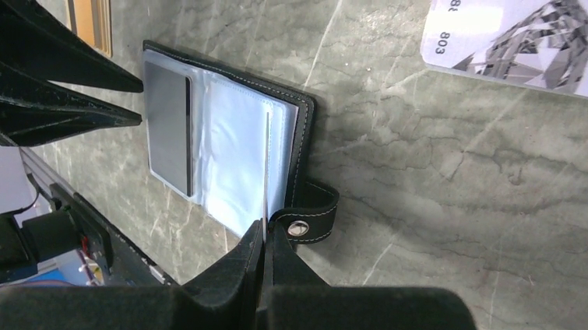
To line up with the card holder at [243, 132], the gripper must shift left.
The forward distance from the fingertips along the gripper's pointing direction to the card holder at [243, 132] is 2 inches.
